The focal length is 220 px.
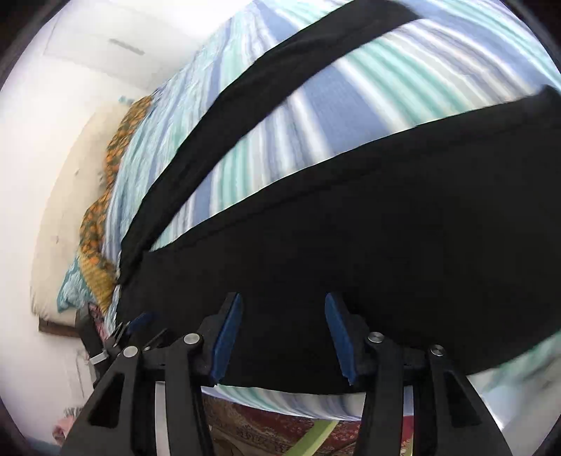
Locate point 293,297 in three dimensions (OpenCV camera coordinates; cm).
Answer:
(0.6, 3.9, 14.6)

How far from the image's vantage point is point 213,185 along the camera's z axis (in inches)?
9.58

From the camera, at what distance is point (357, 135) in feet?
0.44

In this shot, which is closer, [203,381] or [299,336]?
[203,381]

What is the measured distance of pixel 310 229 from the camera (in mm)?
150

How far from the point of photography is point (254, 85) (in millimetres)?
217

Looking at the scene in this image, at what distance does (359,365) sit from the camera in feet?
0.21

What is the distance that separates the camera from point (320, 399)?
0.12 m

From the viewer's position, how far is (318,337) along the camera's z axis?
129mm

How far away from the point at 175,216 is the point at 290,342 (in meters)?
0.26

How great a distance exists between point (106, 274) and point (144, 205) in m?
0.42

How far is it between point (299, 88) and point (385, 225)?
0.17 m

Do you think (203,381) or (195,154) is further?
(195,154)

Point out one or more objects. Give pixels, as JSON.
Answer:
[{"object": "pale wall", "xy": [52, 122]}]

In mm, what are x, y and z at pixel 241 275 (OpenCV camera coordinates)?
(-37, 30, 182)

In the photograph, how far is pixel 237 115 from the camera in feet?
0.76

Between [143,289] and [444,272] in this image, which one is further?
[143,289]

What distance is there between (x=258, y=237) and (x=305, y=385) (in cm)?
12.2
